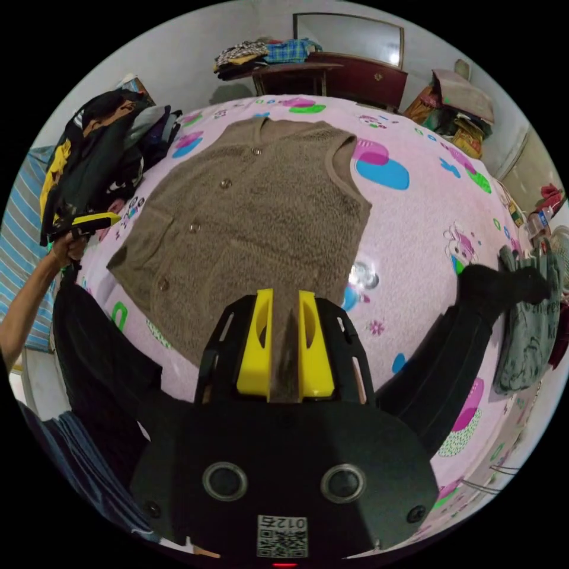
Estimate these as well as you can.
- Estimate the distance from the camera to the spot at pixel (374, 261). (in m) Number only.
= 0.245
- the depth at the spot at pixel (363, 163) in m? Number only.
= 0.295
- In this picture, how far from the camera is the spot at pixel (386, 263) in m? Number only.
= 0.241
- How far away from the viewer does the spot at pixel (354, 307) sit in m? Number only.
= 0.234
